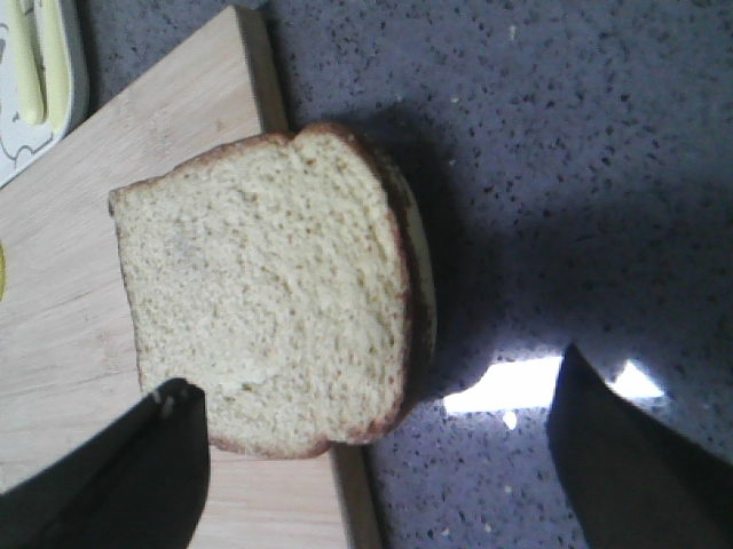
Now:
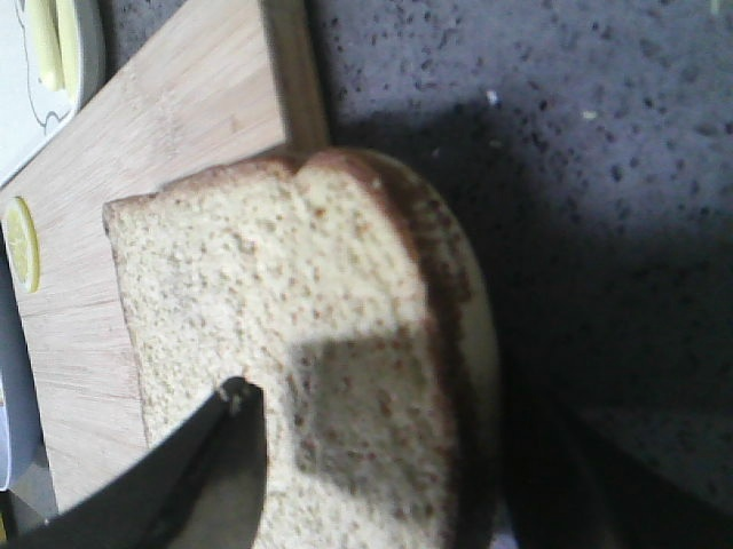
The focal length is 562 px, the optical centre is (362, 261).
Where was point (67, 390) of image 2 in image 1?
[27, 394]
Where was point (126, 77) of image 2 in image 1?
[120, 102]
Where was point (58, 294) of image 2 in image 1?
[26, 302]
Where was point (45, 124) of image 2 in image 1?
[15, 157]
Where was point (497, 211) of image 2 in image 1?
[406, 165]
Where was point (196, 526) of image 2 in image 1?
on the gripper
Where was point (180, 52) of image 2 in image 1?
[173, 80]
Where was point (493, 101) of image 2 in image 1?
[399, 98]
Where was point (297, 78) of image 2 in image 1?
[268, 91]
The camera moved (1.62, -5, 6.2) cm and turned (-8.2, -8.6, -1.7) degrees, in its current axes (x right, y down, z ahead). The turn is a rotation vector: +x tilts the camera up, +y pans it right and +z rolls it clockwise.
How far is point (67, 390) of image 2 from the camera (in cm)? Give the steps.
Same point in image 1: (27, 394)
Lens distortion: small
Corrected for the turn = (27, 394) rotated by (8.2, 8.6, 1.7) degrees = (136, 297)
Parallax in y = 297 - 390 = -93 px
Pixels from centre = 297 - 261 = 36 px
Depth = (focal length * move down - pixels from centre * move ahead) / parallax = (562 * (-5) - 36 * 6.2) / (-93) = (-2810 - 223.2) / (-93) = -3033.2 / (-93) = 32.6 cm
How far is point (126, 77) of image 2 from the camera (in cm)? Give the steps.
Same point in image 1: (120, 102)
Lens distortion: small
Corrected for the turn = (120, 102) rotated by (8.2, 8.6, 1.7) degrees = (211, 16)
Parallax in x = 211 - 126 = 85 px
Pixels from centre = 211 - 362 = -151 px
Depth = (focal length * move right - pixels from centre * move ahead) / parallax = (562 * 1.62 - (-151) * 6.2) / 85 = (910.44 - (-936.2)) / 85 = 1846.64 / 85 = 21.7 cm
